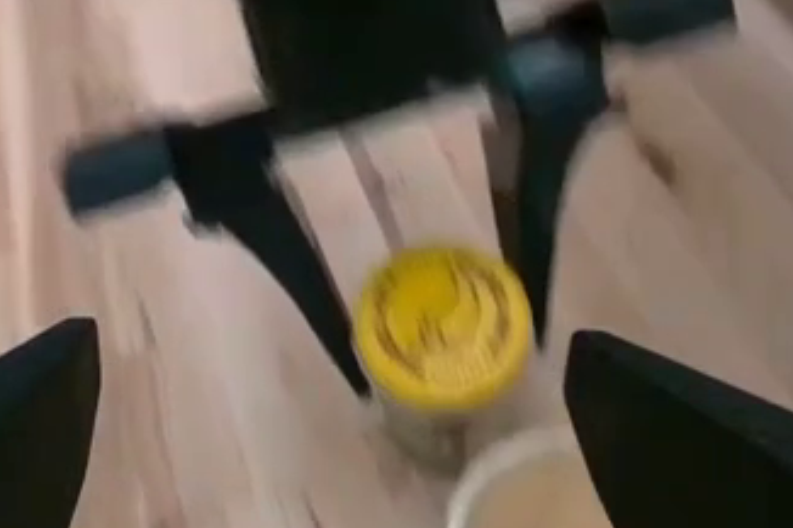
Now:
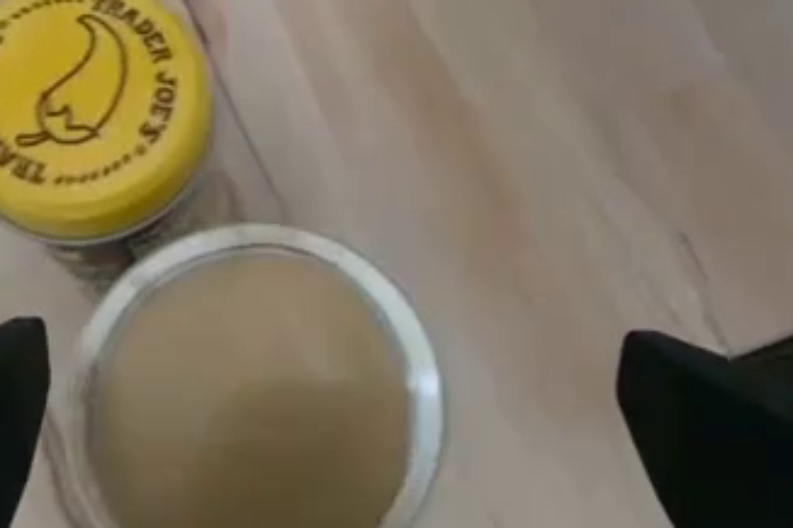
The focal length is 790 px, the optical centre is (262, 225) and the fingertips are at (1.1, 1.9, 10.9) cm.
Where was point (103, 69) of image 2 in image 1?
[464, 306]
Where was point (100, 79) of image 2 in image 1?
[460, 313]
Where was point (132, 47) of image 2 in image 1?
[479, 295]
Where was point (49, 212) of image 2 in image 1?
[426, 400]
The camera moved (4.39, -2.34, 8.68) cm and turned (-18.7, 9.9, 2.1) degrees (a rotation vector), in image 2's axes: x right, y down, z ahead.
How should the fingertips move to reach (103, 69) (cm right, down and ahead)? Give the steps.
Same point in image 1: (464, 306)
Lens distortion: small
Without the rotation = (464, 306) rotated by (18.7, -9.9, -2.1) degrees = (323, 41)
Shift in x = 323 - 103 = 220 px
Pixels from centre = 323 - 262 = 61 px
Depth = (focal length × move right - pixels from centre × move ahead) / shift = (790 × 4.39 - 61 × 8.68) / 220 = (3468.1 - 529.48) / 220 = 2938.62 / 220 = 13.4 cm
Right of the camera = (x - centre x) × depth / focal length = (103 - 262) × 13.4 / 790 = -2.7 cm
Down from the camera = (y - centre y) × depth / focal length = (69 - 225) × 13.4 / 790 = -2.6 cm
Offset = (right, down, depth) - fingertips = (-2.7, -2.6, 13.4) - (1.1, 1.9, 10.9) = (-3.8, -4.5, 2.5) cm
If I closed now, would that point be between the fingertips? no
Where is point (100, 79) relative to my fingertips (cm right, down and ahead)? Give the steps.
Same point in image 1: (460, 313)
Lens distortion: small
Without the rotation = (460, 313) rotated by (18.7, -9.9, -2.1) degrees = (319, 48)
Shift in x = 319 - 100 = 219 px
Pixels from centre = 319 - 262 = 57 px
Depth = (focal length × move right - pixels from centre × move ahead) / shift = (790 × 4.39 - 57 × 8.68) / 219 = (3468.1 - 494.76) / 219 = 2973.34 / 219 = 13.6 cm
Right of the camera = (x - centre x) × depth / focal length = (100 - 262) × 13.6 / 790 = -2.8 cm
Down from the camera = (y - centre y) × depth / focal length = (79 - 225) × 13.6 / 790 = -2.5 cm
Offset = (right, down, depth) - fingertips = (-2.8, -2.5, 13.6) - (1.1, 1.9, 10.9) = (-3.9, -4.4, 2.7) cm
If I closed now, would that point be between the fingertips? no
